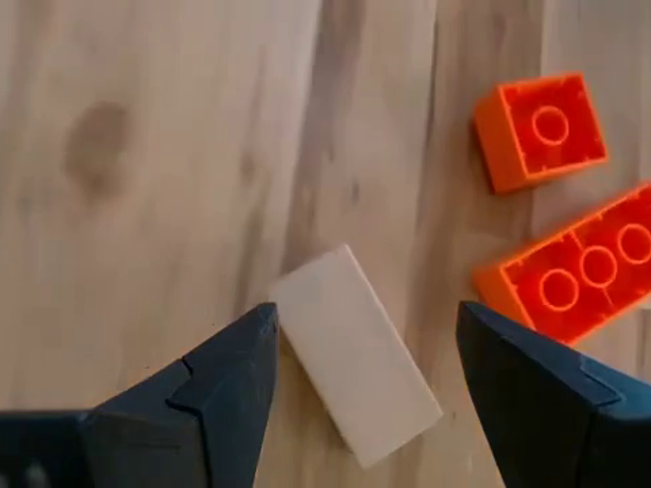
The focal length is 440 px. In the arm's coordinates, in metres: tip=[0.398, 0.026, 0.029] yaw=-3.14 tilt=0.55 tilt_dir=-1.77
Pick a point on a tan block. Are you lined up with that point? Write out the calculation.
Tan block: at (354, 355)
Going straight down, the gripper lands at: (355, 322)
Error right in the image: about 0.000 m
Error up in the image: about -0.010 m
Image right, in the arm's axes = (cos(yaw), sin(yaw)) = (cos(-3.14), sin(-3.14)) = (-1.000, -0.002)
Image up, in the arm's axes = (-sin(yaw), cos(yaw)) = (0.002, -1.000)
Move = error right * image right + error up * image up = 0.000 * (-1.000, -0.002) + (-0.010) * (0.002, -1.000) = (0.000, 0.010) m
New position = tip + move = (0.398, 0.026) + (0.000, 0.010) = (0.398, 0.036) m
Length of the move = sqrt(0.000^2 + 0.010^2) = 0.010 m
Lined up (within 0.02 m)? 0.010 < 0.02, so yes
